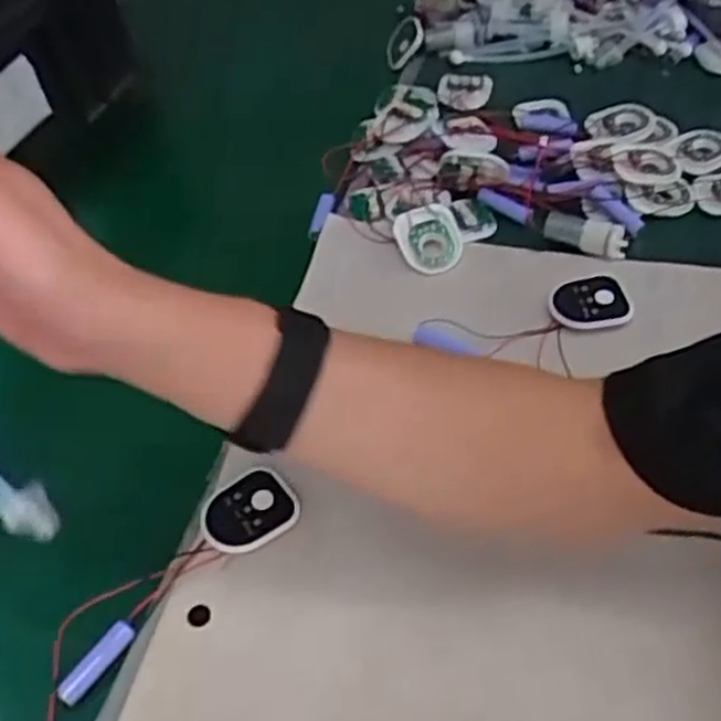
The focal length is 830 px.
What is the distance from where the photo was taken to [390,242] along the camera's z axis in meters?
0.686

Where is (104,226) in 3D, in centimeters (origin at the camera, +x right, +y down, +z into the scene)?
(-32.4, -16.9, 105.7)

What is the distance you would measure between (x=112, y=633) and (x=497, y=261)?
1.285 feet

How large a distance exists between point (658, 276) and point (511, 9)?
38.7cm

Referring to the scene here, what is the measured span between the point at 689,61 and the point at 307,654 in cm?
67.3

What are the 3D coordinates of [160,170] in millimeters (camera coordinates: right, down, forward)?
(-247, -235, 1030)

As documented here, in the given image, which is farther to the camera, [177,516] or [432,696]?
[177,516]

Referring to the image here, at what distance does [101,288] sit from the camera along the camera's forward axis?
354 mm

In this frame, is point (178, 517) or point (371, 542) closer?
point (371, 542)

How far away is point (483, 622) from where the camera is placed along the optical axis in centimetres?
49.8

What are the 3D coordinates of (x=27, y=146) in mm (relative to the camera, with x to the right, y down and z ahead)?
(-334, -215, 837)

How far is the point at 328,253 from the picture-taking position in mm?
667

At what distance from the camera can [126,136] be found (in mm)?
941

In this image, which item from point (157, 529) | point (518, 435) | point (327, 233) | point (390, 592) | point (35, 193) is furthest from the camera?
point (327, 233)

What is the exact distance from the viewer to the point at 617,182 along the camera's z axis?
27.45 inches

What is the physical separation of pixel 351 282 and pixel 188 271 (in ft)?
1.957

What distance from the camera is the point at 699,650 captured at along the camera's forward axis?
453 mm

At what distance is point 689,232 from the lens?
663 millimetres

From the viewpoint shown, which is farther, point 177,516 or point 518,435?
point 177,516

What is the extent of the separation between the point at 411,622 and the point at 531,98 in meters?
0.518

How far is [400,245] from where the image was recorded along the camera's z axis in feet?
2.180

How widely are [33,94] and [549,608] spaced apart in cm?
65.2

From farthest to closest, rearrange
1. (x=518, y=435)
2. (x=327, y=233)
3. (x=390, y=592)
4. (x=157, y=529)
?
(x=327, y=233) > (x=157, y=529) > (x=390, y=592) > (x=518, y=435)
